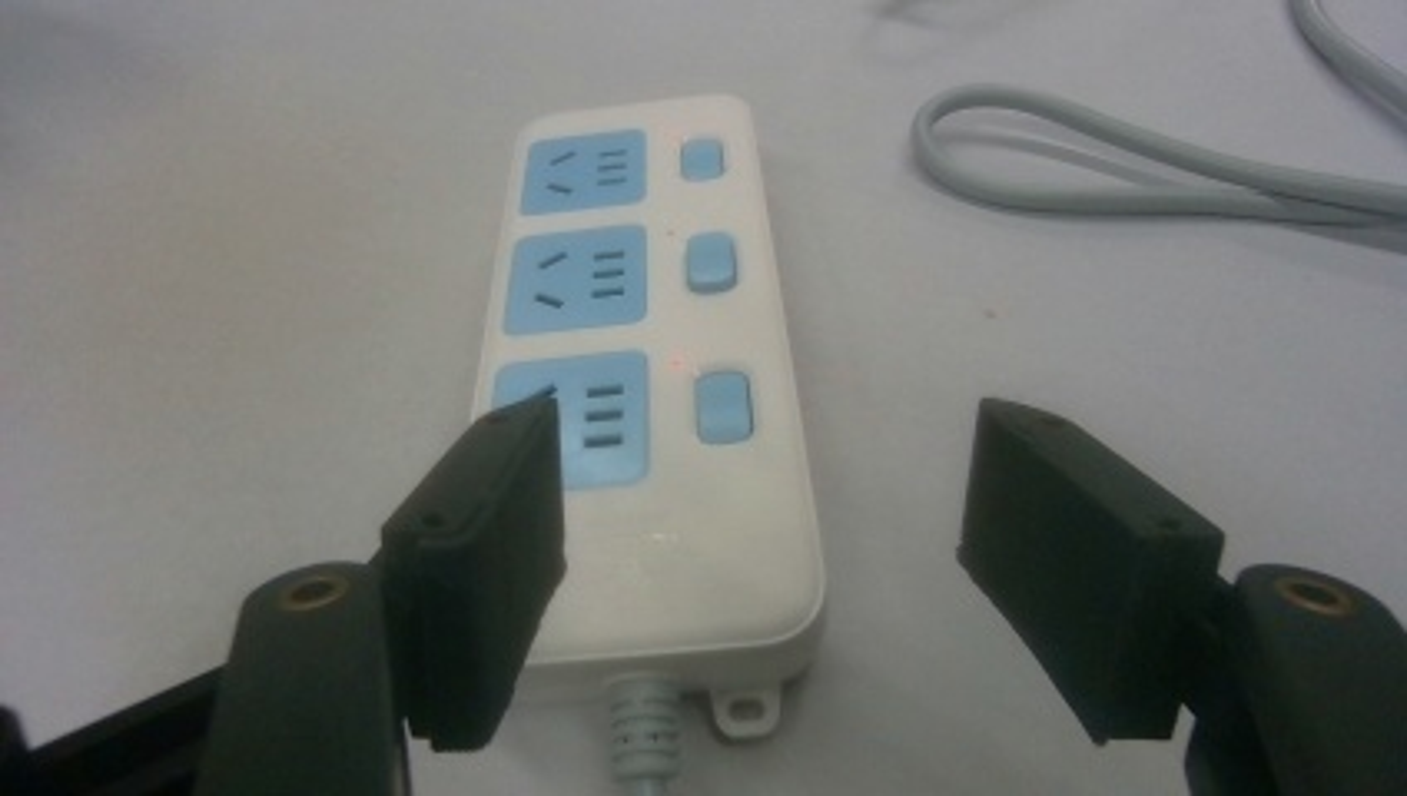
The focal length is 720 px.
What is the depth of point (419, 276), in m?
0.224
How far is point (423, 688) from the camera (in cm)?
7.0
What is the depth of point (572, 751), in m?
0.143
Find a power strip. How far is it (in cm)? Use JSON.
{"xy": [638, 323], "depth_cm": 16.7}
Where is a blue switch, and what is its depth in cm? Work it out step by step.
Position in the image: (721, 389)
Endpoints: (698, 407), (751, 407)
Span in pixels = 751 − 698 = 53 px
Actual span ≈ 1.1 cm
Depth = focal length × actual span / span in pixels = 720 × 1.1 / 53 = 14.9 cm
